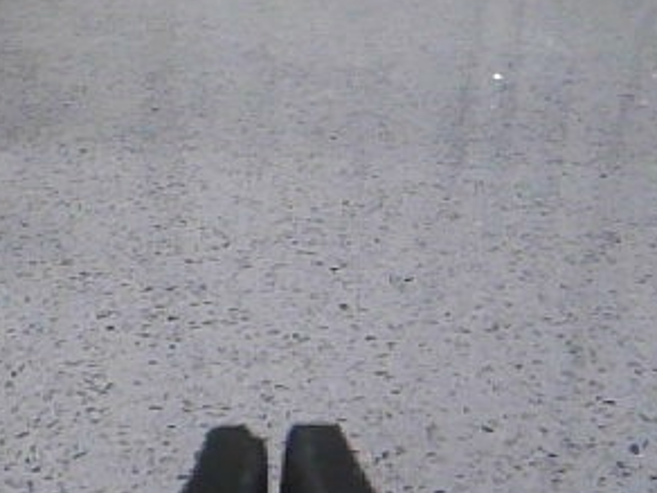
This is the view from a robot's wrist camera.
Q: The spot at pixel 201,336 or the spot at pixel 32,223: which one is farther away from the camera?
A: The spot at pixel 32,223.
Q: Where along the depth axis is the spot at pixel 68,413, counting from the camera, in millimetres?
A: Around 270 mm.
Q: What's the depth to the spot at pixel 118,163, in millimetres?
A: Around 408 mm.
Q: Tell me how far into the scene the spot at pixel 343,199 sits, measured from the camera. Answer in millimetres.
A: Around 382 mm.
